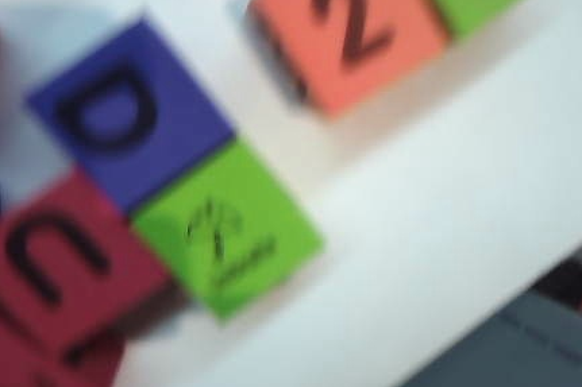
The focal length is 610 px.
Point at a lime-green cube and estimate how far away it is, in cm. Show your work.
Pixel: (227, 229)
Opposite edges: (183, 178), (272, 286)
Span in pixels = sqrt((272 - 183)^2 + (286 - 178)^2) = 140 px
Physical span: about 5.0 cm
Depth = focal length * physical span / span in pixels = 610 * 5.0 / 140 = 21.8 cm
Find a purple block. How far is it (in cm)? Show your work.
Pixel: (128, 109)
Opposite edges: (85, 57), (177, 177)
Span in pixels = sqrt((177 - 85)^2 + (177 - 57)^2) = 151 px
Physical span: about 4.7 cm
Depth = focal length * physical span / span in pixels = 610 * 4.7 / 151 = 19.0 cm
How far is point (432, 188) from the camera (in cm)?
27.5
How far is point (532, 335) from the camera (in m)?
0.704
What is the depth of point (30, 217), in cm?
20.3
